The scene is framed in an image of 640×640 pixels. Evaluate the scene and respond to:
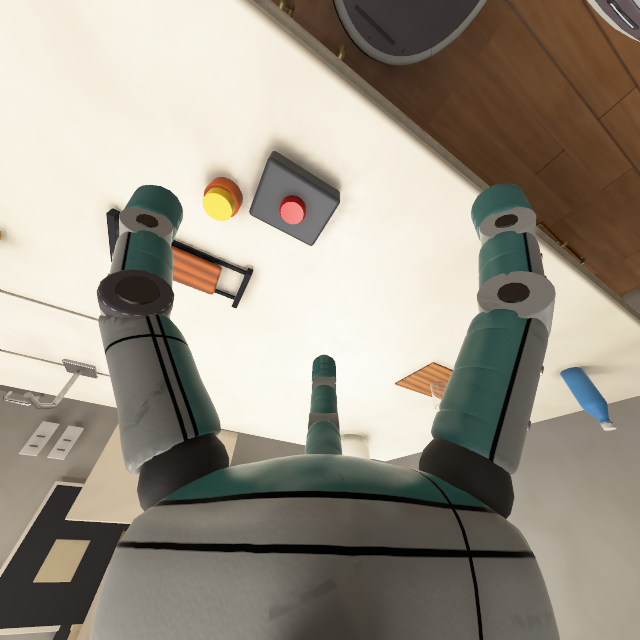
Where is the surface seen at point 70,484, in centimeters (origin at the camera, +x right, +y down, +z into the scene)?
(-190.6, 125.6, 190.8)

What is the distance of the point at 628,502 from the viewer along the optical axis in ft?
4.98

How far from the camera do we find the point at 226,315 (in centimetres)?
82.1

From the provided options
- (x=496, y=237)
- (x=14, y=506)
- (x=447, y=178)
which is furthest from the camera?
(x=14, y=506)

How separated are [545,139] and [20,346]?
248.7cm

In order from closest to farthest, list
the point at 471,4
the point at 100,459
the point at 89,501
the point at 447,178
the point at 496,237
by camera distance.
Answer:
the point at 496,237
the point at 447,178
the point at 471,4
the point at 89,501
the point at 100,459

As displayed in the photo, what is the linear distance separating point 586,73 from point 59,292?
2100mm

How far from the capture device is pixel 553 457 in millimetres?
1882

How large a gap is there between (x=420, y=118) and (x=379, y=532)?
1.52 metres

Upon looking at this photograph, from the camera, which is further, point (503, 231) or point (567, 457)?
point (567, 457)

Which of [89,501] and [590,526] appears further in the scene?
[590,526]

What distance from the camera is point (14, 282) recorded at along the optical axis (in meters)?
0.75

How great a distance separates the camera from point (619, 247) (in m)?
1.57

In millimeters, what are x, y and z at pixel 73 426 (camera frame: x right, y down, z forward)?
(-2058, 889, 2086)

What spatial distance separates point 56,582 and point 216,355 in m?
2.15

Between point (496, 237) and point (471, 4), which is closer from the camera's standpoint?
point (496, 237)

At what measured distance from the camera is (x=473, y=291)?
697 mm

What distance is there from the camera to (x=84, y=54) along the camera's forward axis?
378mm

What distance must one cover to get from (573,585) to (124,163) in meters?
3.03

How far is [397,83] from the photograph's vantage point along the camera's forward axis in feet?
3.45

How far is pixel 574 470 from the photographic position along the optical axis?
1763 millimetres

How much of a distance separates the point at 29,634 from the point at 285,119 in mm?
3069

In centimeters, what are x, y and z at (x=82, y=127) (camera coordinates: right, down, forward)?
(-42.6, -34.5, 44.8)
